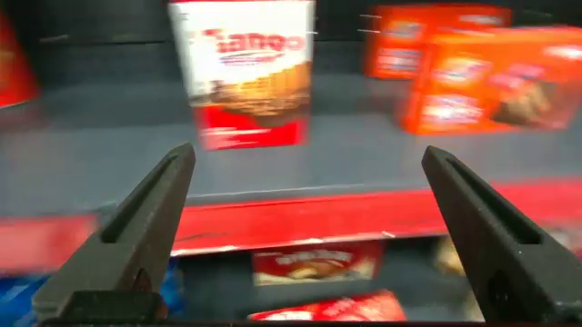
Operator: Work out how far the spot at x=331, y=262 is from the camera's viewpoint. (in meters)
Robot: 0.615 m.
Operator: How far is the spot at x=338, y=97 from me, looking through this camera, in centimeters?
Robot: 41.5 cm.
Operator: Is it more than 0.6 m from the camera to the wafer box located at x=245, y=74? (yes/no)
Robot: No.
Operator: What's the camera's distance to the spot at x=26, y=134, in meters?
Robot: 0.333 m.
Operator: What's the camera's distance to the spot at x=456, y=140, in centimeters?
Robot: 31.6 cm.
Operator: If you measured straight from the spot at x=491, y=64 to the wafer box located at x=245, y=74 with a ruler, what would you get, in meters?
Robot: 0.236 m.
